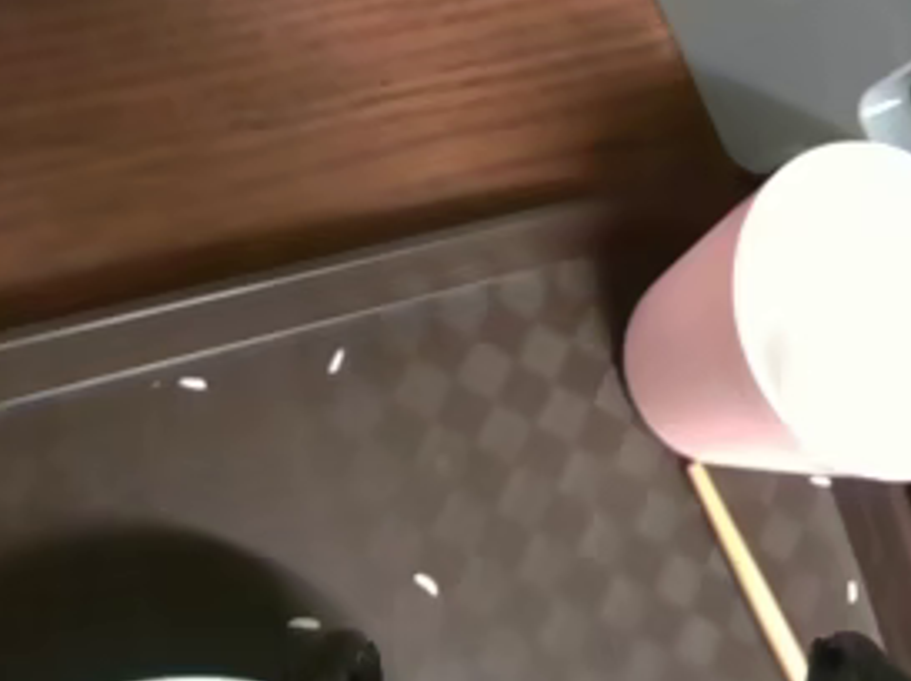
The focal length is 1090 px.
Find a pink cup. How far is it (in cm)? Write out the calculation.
Pixel: (829, 332)
Endpoints: (814, 470), (839, 144)
Span in the image = √((839 − 814)² + (470 − 144)²) = 327 px
True span ≈ 7.2 cm
Distance = focal length × true span ÷ span in the image = 1090 × 7.2 ÷ 327 = 24.0 cm
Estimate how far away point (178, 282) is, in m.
0.267
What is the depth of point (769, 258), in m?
0.232
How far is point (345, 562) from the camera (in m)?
0.266
